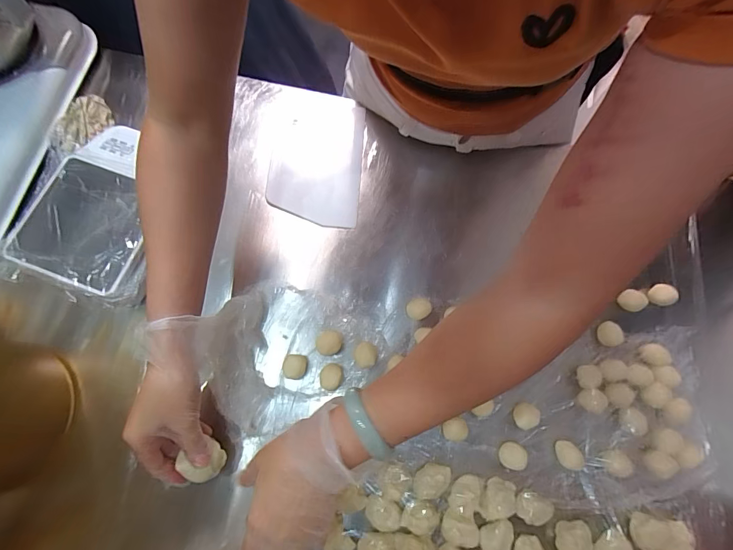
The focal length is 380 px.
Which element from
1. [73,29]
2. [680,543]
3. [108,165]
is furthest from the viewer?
[73,29]

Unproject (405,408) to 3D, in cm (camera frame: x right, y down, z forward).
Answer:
(2.9, 9.8, 27.7)

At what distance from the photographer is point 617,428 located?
0.432 meters

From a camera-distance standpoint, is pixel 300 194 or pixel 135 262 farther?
pixel 300 194

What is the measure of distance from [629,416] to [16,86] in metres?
0.881

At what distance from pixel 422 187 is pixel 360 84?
0.175 m

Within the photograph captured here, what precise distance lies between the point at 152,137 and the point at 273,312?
0.229 m

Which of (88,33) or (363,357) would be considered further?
(88,33)

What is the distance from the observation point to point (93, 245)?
441 millimetres

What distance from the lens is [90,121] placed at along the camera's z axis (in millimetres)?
531

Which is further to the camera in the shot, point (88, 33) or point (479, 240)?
point (88, 33)

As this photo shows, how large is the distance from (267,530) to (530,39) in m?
0.403

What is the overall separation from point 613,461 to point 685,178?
37.1cm

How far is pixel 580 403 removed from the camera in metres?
0.438

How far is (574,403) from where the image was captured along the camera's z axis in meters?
0.440

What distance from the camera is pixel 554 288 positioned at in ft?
0.740

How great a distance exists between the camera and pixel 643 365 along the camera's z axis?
1.463 feet

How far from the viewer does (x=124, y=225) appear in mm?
448

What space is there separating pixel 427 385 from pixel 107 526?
0.438m

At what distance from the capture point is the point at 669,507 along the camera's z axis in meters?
0.420

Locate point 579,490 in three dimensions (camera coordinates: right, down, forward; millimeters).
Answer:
(234, 237, 413)

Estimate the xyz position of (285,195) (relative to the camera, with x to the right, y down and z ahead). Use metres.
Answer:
(-0.112, -0.110, 0.520)

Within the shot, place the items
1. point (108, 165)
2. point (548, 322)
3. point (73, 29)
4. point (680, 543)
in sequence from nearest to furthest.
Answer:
point (548, 322) < point (680, 543) < point (108, 165) < point (73, 29)
